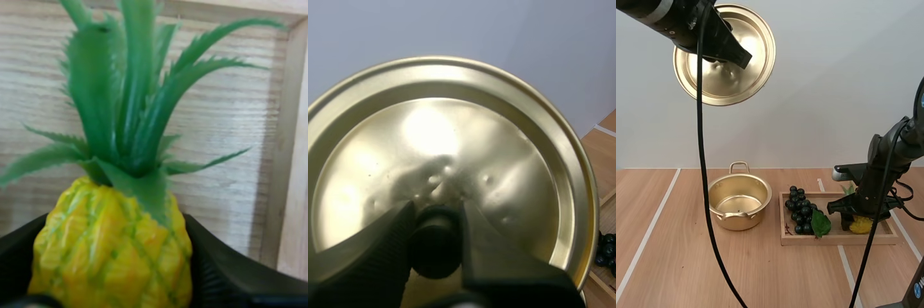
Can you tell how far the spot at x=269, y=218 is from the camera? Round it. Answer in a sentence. From the look of it, the spot at x=269, y=218 is 12 cm from the camera.
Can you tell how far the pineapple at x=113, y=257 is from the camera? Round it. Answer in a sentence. From the look of it, the pineapple at x=113, y=257 is 7 cm from the camera.
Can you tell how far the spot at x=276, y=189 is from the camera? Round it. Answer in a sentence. From the look of it, the spot at x=276, y=189 is 12 cm from the camera.
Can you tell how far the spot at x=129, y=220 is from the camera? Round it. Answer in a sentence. From the look of it, the spot at x=129, y=220 is 8 cm from the camera.
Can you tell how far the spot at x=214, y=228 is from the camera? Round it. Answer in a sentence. From the look of it, the spot at x=214, y=228 is 13 cm from the camera.
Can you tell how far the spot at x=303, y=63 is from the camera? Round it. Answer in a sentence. From the look of it, the spot at x=303, y=63 is 11 cm from the camera.
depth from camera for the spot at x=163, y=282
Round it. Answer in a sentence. The camera is separated from the spot at x=163, y=282 by 7 cm.
